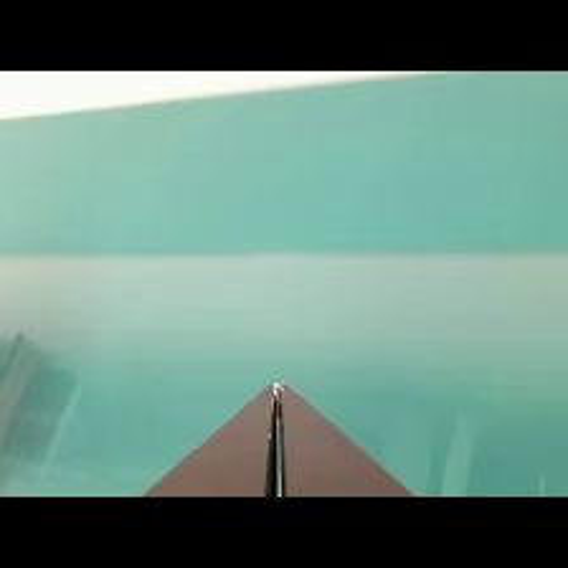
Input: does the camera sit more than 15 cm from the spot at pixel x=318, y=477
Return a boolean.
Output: false
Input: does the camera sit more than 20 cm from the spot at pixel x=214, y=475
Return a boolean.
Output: false
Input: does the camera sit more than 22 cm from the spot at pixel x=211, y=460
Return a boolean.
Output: false
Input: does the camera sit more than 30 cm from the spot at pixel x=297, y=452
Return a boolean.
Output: false
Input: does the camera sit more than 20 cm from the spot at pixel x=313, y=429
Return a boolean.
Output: false
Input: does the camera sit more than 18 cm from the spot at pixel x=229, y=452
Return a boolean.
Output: false
